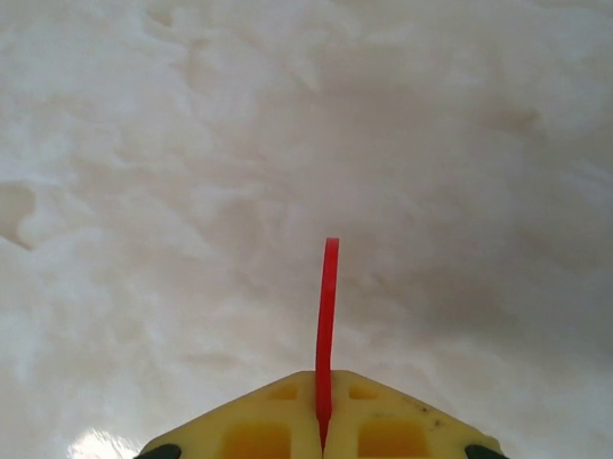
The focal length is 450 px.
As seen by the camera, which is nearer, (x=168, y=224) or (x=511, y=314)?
(x=511, y=314)

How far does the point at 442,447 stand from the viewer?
6.3 cm

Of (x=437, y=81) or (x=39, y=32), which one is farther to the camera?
(x=39, y=32)

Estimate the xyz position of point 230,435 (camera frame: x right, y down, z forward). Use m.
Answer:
(-0.012, 0.032, 0.070)

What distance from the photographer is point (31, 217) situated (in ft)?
0.63

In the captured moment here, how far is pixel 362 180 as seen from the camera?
174 mm

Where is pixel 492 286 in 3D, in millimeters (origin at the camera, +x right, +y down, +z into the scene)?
(69, 21, 163)

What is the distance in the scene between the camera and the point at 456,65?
0.17m

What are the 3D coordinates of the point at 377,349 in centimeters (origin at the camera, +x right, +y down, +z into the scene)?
(2.6, 4.5, 16.7)

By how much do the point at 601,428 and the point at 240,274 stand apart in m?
0.14

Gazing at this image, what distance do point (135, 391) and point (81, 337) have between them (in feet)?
0.10

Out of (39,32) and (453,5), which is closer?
(453,5)

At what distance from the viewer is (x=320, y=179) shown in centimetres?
17.6

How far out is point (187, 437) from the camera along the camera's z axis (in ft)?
0.22

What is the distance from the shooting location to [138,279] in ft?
0.60

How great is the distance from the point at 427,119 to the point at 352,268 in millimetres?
65

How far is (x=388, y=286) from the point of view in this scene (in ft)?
0.55

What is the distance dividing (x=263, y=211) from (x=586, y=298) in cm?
12.4

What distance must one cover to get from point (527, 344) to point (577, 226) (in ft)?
0.15

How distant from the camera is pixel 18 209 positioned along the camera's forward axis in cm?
19.2

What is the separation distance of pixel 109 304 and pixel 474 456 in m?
0.16
